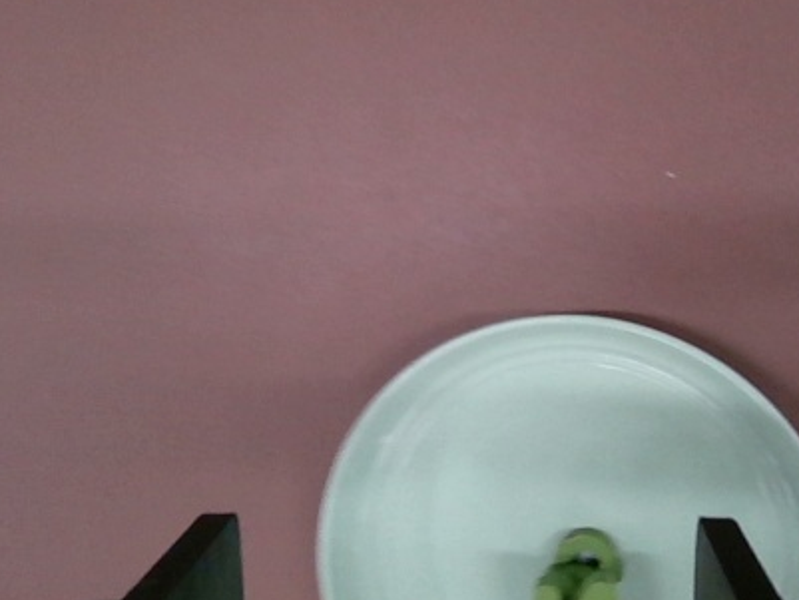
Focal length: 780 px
Question: what's the forward distance to the green plate at (471, 439) from the fingertips along the approach axis
Use a full sentence.
Answer: The forward offset of the green plate at (471, 439) from the gripper's fingertips along the approach axis is 151 millimeters.

